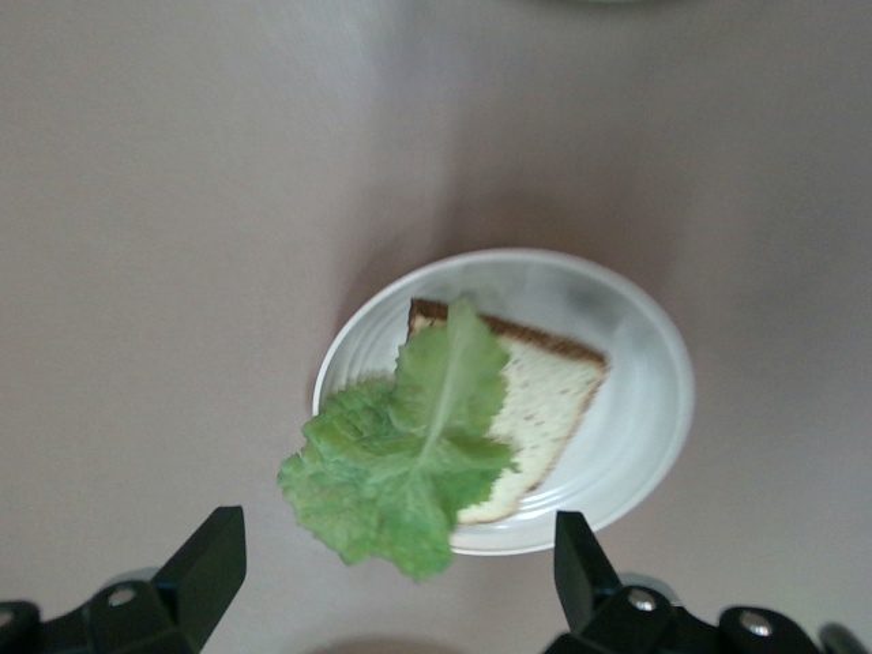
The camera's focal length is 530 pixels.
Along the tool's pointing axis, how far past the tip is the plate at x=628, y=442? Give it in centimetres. 14.2 cm ahead.
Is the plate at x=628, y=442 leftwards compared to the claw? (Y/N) N.
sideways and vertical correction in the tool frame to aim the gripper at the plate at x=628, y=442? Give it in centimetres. Move the gripper 12.4 cm to the right and 2.3 cm down.
